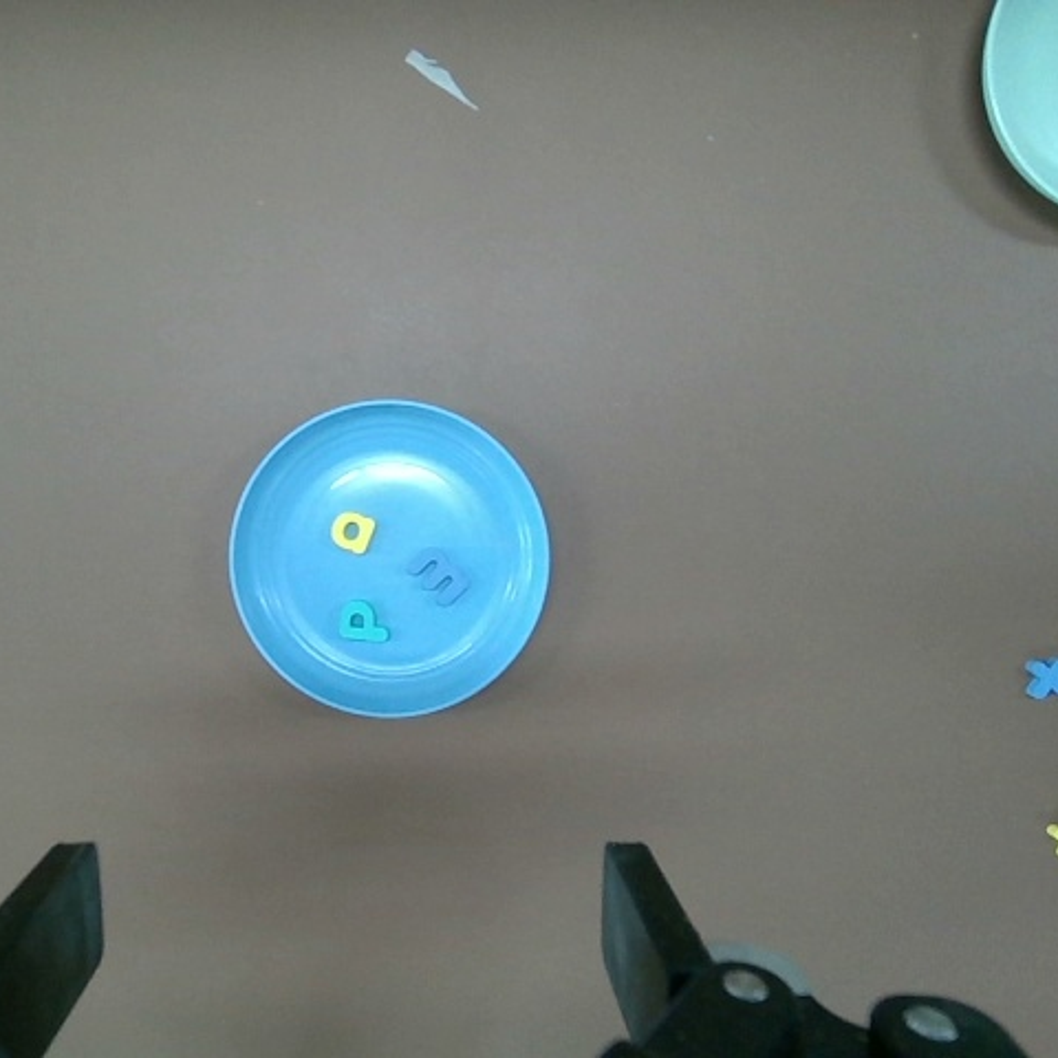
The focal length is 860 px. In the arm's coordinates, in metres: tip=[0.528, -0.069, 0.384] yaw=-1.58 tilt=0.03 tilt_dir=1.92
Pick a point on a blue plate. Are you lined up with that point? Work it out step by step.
Blue plate: at (389, 538)
Going straight down, the gripper lands at: (409, 576)
Gap right in the picture ≈ -0.012 m
Gap up in the picture ≈ 0.024 m
Picture right, in the arm's axes = (cos(yaw), sin(yaw)) = (cos(-1.58), sin(-1.58)) = (-0.009, -1.000)
Picture up, in the arm's axes = (-sin(yaw), cos(yaw)) = (1.000, -0.009)
Move = gap right · picture right + gap up · picture up = -0.012 · (-0.009, -1.000) + 0.024 · (1.000, -0.009) = (0.024, 0.012) m
New position = tip + move = (0.528, -0.069) + (0.024, 0.012) = (0.552, -0.057) m
Length of the move = √(0.024² + 0.012²) = 0.027 m
Lined up (within 0.02 m)? 0.027 ≥ 0.02, so no
